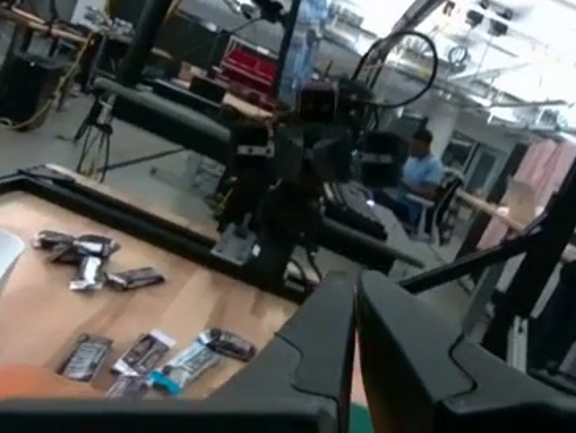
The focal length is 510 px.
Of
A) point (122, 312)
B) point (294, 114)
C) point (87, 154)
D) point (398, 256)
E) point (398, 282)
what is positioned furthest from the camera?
point (87, 154)

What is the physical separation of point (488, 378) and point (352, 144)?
51.6cm

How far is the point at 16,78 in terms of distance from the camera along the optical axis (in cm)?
430.5

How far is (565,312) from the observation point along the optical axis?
2.457 metres

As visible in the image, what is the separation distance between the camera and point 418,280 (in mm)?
738

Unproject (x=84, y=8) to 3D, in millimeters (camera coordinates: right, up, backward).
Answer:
(-1835, 1876, -4622)

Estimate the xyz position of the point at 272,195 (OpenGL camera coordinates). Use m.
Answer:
(-0.021, 0.030, -0.714)

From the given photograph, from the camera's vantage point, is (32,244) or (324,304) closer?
(324,304)

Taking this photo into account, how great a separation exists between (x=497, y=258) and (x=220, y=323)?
40.4cm

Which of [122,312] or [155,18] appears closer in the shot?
[122,312]

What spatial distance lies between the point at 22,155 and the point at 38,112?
2.946 ft

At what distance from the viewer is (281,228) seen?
0.735 metres

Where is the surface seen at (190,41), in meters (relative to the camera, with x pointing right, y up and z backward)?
(-0.910, 1.632, -4.772)

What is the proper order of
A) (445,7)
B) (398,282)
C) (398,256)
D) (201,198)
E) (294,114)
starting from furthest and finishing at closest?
1. (445,7)
2. (201,198)
3. (398,256)
4. (398,282)
5. (294,114)

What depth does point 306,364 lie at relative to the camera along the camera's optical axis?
0.218 ft

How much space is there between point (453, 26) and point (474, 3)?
25.1cm

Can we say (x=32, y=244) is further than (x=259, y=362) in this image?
Yes

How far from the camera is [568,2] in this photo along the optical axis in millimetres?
4244

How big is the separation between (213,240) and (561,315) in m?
2.267

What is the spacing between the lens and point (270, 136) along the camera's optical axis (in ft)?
1.877

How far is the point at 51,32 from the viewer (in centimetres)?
461.0

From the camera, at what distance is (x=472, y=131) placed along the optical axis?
4659mm

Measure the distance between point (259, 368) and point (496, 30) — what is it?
200.37 inches
